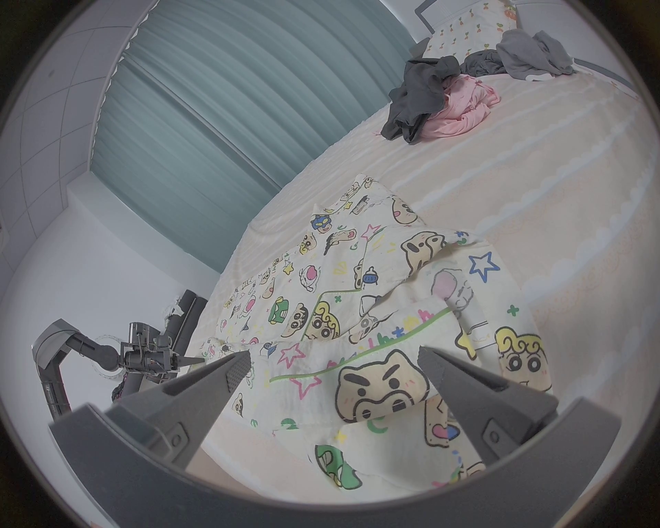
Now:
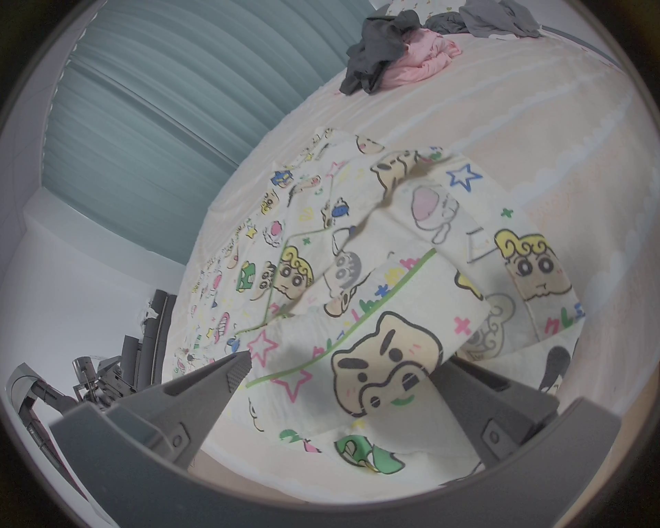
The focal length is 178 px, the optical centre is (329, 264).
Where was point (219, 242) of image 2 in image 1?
[256, 265]
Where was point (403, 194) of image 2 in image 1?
[426, 276]
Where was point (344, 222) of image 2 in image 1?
[372, 290]
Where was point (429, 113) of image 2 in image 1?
[464, 180]
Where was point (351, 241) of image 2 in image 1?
[376, 307]
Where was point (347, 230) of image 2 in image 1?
[373, 298]
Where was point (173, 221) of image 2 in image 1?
[213, 230]
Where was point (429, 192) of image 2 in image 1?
[449, 277]
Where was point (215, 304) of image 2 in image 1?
[246, 327]
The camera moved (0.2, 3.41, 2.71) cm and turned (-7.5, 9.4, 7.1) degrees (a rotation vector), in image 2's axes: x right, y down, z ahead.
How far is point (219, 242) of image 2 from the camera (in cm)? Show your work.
In image 1: (256, 265)
Lens distortion: too large to triangulate
Depth by eye ~ 47.1 cm
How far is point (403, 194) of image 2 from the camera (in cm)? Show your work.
In image 1: (426, 276)
Lens distortion: too large to triangulate
Depth by eye ~ 12.2 cm
